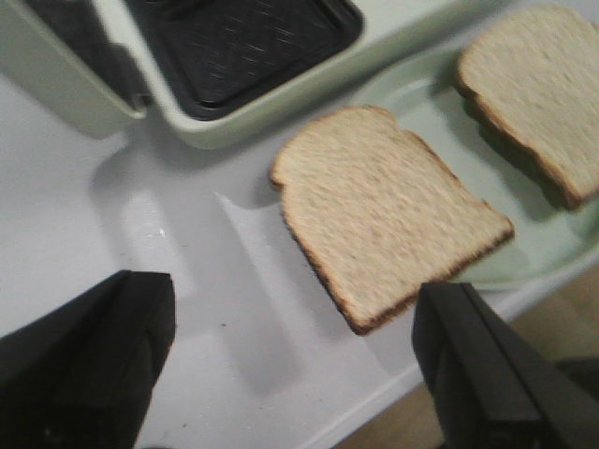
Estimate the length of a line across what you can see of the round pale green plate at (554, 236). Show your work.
Actual size ≈ 17.6 cm
Edge pixels: (418, 56), (548, 274)
Apparent size = sqrt((548 - 418)^2 + (274 - 56)^2) = 254 px
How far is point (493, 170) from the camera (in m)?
0.312
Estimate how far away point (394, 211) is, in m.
0.285
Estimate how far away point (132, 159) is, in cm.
36.6
